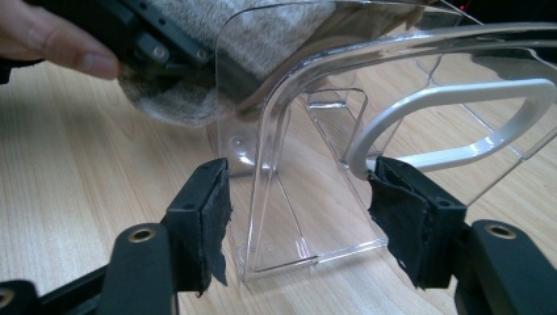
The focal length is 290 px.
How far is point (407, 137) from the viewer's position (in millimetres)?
278

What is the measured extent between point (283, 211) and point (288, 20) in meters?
0.12

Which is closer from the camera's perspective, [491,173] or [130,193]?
[130,193]

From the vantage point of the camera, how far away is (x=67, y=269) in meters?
0.16

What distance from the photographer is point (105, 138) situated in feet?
0.75

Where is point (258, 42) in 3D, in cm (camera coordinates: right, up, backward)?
(-1.0, 6.0, -14.7)

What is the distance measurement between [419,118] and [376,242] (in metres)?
0.17

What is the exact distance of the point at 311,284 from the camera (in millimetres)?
171

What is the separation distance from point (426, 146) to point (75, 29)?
279 mm

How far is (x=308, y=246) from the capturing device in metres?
0.19

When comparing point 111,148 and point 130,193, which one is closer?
point 130,193

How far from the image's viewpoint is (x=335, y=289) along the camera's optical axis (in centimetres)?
17.0

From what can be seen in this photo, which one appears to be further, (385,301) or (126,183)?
(126,183)

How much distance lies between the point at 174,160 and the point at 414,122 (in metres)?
0.24

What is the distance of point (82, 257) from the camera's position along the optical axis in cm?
16.5

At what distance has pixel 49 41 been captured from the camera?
0.13m

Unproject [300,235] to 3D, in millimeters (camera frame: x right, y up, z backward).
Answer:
(15, -52, -191)
